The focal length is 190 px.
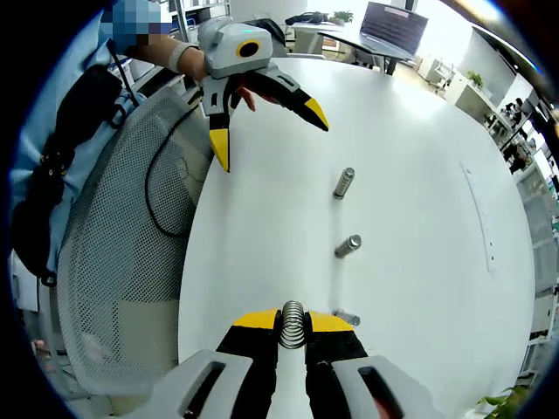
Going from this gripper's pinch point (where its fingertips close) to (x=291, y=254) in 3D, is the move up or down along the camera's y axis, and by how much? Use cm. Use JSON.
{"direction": "up", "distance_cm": 2.2}

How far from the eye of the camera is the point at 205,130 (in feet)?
0.919

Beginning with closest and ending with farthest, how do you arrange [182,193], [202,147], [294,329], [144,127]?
[294,329] → [144,127] → [182,193] → [202,147]

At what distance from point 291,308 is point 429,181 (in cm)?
34.3

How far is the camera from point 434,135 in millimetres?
332

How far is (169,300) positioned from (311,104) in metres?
0.335

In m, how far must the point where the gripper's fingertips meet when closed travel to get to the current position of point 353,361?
0.076

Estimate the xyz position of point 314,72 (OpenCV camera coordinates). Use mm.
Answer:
(80, -447, 416)

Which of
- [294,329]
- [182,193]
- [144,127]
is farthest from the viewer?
[182,193]

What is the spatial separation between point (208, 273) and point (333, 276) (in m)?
0.156

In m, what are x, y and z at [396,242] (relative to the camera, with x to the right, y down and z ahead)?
(0.155, 0.029, 0.231)

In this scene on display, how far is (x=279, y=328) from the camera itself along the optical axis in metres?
0.089

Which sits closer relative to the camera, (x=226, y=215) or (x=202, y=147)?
(x=226, y=215)

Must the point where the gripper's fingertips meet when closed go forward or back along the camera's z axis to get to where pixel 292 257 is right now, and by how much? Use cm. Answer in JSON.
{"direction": "forward", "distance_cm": 9.8}

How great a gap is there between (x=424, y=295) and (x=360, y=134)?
0.301 meters

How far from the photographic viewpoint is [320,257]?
0.224m

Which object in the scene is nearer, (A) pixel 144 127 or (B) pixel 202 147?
(A) pixel 144 127

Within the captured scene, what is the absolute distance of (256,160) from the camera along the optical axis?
27.8 centimetres

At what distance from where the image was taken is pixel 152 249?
0.688 feet

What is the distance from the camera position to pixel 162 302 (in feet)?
0.647

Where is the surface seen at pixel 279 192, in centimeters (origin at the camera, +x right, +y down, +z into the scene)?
(-1.1, -4.1, 25.6)

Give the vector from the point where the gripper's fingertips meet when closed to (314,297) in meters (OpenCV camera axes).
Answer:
(0.027, 0.028, 0.081)

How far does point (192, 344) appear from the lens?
17.7 centimetres

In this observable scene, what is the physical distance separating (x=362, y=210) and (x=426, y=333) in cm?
22.0

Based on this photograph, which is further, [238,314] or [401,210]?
[401,210]

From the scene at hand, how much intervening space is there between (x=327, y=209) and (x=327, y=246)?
0.052 meters

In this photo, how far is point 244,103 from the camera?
34.3 cm
